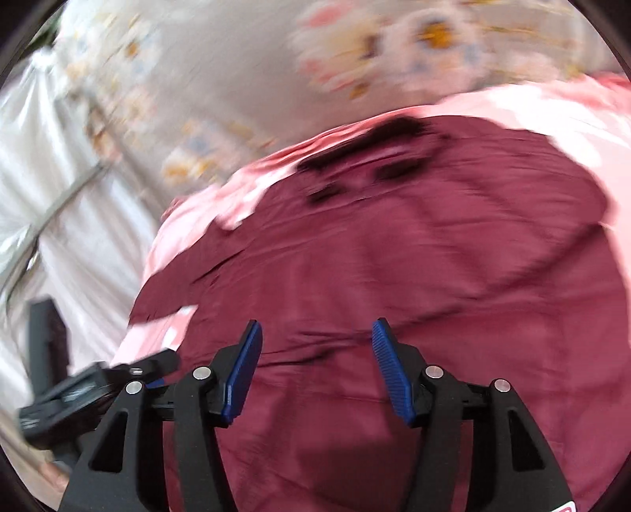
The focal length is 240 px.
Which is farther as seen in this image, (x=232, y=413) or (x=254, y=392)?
(x=254, y=392)

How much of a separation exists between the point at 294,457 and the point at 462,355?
0.128 m

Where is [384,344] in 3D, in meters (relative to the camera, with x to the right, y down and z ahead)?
(0.028, 0.033, 0.096)

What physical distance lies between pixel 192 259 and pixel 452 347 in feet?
1.624

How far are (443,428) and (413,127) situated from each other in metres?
0.331

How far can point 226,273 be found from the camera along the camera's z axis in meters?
0.366

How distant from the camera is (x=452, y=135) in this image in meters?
0.243

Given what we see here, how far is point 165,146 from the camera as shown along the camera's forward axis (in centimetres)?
54.3

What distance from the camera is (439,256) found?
0.563ft

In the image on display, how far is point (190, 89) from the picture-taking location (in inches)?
15.28

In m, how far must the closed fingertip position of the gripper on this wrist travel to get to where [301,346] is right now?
0.076

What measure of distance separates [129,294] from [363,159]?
72.4 cm

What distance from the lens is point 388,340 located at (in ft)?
0.312

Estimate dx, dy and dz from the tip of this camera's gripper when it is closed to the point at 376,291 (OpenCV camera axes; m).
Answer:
(0.047, -0.015, 0.063)

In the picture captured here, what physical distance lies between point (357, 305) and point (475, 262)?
9.8cm

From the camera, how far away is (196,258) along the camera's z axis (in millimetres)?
465

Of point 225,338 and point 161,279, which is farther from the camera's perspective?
point 161,279

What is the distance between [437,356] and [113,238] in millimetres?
822

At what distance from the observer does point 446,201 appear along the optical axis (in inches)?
7.76

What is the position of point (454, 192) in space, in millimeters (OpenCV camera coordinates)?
(129, -68, 196)

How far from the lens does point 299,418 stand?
0.491ft

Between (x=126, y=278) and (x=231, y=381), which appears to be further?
(x=126, y=278)

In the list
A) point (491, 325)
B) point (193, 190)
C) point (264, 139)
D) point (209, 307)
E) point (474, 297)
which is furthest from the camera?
point (193, 190)

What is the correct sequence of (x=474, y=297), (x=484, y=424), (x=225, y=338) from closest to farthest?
(x=484, y=424) → (x=474, y=297) → (x=225, y=338)

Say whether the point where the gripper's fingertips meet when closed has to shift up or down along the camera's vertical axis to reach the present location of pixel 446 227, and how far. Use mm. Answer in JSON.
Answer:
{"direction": "up", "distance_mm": 68}

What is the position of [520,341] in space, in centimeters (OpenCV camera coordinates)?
(11.5, 4.3, 9.6)

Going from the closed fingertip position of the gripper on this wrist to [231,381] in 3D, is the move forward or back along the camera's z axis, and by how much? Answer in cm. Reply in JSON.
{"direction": "back", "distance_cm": 5.5}
